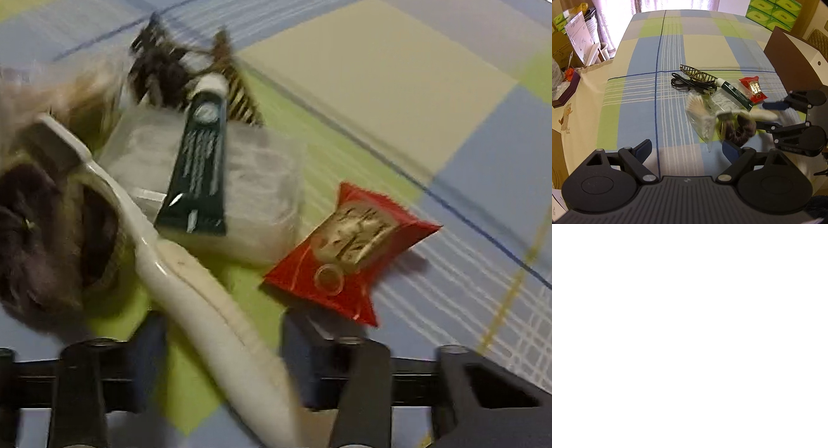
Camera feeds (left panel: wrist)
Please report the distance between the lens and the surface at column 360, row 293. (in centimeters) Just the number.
17.4
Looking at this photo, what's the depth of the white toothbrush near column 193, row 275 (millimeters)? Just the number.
138
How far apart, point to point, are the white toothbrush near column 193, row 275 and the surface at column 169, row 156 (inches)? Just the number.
2.5
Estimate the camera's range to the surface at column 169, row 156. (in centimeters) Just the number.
18.1
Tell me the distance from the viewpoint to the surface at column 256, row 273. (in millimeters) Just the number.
188
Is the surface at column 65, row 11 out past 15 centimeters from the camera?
Yes.
